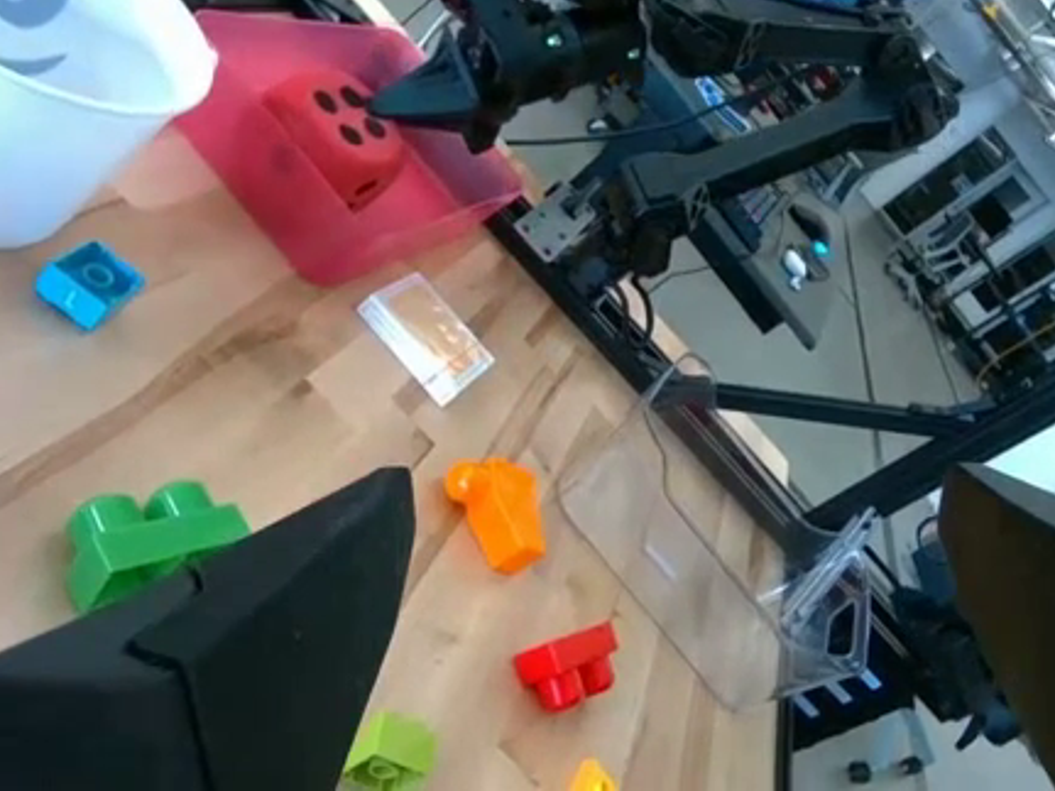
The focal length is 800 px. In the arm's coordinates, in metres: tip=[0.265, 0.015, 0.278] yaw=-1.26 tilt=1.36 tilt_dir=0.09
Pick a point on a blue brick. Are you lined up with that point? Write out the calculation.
Blue brick: pixel (91, 280)
Spot straight below the gripper: below the picture
Gap right in the picture ≈ -0.101 m
Gap up in the picture ≈ 0.250 m
Picture right, in the arm's axes = (cos(yaw), sin(yaw)) = (cos(-1.26), sin(-1.26)) = (0.306, -0.952)
Picture up, in the arm's axes = (-sin(yaw), cos(yaw)) = (0.952, 0.306)
Move = gap right × picture right + gap up × picture up = -0.101 × (0.306, -0.952) + 0.250 × (0.952, 0.306) = (0.207, 0.173) m
Goal = tip + move = (0.265, 0.015) + (0.207, 0.173) = (0.472, 0.188) m
Distance to move = √(0.207² + 0.173²) = 0.270 m
Lined up (within 0.02 m)? 0.270 ≥ 0.02, so no
